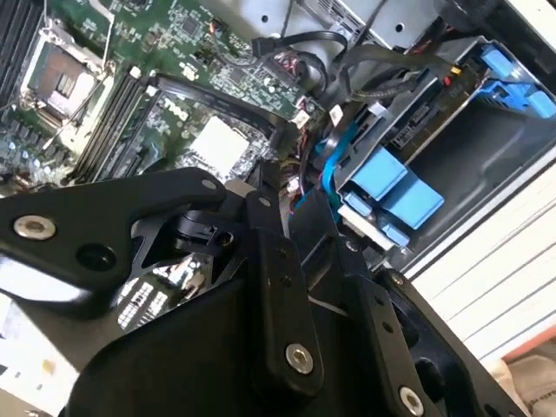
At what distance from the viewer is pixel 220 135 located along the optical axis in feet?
1.114

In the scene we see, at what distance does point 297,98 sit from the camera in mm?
324

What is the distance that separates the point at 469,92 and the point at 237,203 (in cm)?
15.0

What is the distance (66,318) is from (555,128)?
0.788 ft

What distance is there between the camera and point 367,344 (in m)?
0.076

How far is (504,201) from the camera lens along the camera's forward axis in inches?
7.69

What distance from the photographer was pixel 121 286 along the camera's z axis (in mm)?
66

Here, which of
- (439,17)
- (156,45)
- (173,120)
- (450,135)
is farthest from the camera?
(173,120)

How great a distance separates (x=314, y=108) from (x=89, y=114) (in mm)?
227

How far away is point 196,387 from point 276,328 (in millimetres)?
18

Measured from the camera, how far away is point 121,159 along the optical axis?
0.355 m

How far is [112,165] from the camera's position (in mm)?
353

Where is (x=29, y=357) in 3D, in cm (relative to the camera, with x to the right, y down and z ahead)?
(-4.6, 2.8, 6.4)

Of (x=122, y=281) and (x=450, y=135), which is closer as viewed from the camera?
(x=122, y=281)

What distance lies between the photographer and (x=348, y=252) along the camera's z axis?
0.116m

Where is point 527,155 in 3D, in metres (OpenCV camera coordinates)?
(0.145, -0.030, 0.197)

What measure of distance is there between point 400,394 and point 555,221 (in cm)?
40.9

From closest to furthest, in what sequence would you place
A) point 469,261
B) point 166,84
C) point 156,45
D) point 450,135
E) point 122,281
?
point 122,281
point 166,84
point 450,135
point 156,45
point 469,261

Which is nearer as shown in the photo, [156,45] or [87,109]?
[156,45]

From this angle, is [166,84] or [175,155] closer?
[166,84]

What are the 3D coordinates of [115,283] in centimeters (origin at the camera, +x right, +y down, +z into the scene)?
(-3.0, 1.4, 6.5)

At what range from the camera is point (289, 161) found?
11.53 inches

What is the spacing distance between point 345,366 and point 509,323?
0.457 metres
